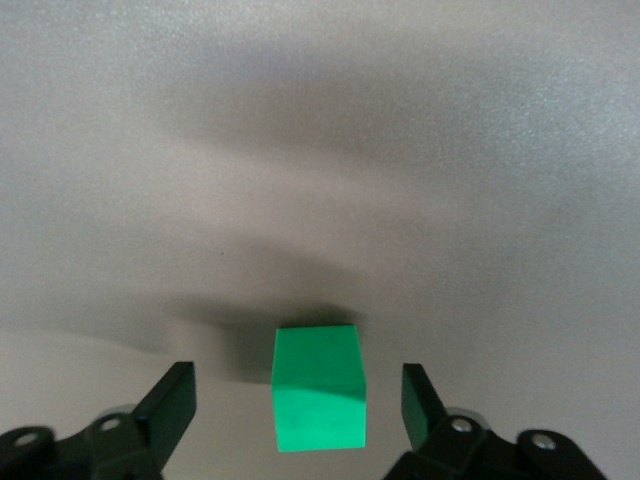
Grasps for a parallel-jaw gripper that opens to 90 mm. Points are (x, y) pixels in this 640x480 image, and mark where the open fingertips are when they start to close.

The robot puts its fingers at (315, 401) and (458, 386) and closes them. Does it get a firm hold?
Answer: No

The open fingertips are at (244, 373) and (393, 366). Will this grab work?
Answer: Yes

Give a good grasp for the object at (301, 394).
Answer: [[253, 373], [385, 368]]

